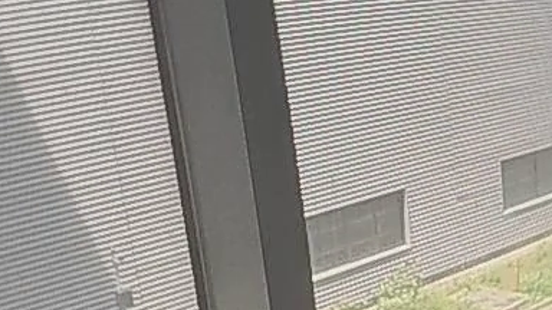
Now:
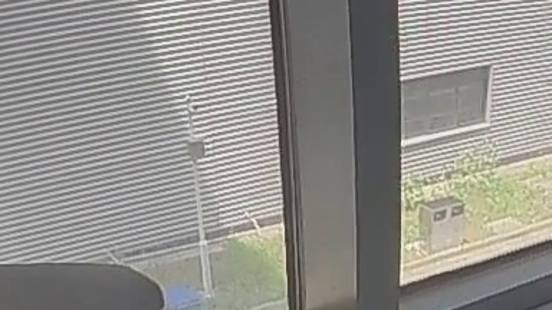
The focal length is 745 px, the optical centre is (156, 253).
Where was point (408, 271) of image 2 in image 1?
out of view
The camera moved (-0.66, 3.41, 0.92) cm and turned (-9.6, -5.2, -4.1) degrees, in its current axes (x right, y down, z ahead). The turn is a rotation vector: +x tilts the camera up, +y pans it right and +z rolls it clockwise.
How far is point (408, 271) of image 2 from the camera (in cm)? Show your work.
Same point in image 1: out of view, so can't triangulate
Depth by eye ≈ 110.3 cm
